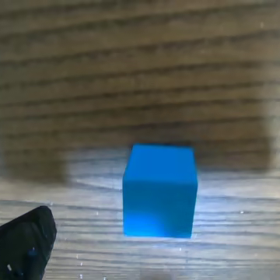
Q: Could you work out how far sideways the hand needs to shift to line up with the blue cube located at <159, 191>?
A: 0.6 cm left
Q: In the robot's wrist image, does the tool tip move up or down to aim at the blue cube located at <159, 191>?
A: up
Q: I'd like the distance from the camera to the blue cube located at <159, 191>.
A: approximately 8.9 cm
